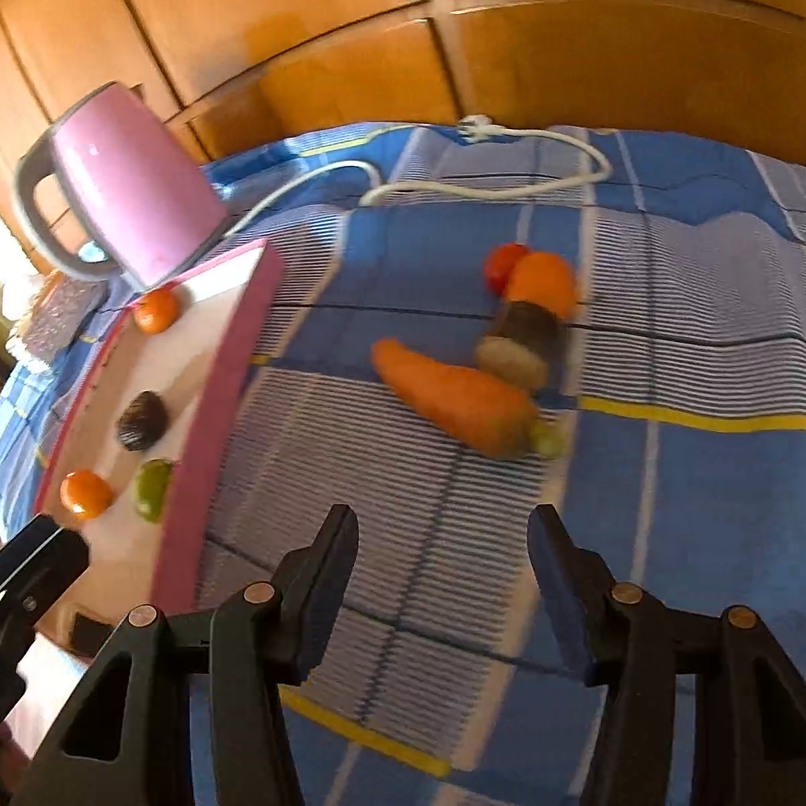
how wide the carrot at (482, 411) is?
1.1 inches
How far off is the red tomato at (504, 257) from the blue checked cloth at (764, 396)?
5.8 inches
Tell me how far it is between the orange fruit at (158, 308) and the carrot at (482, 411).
11.5 inches
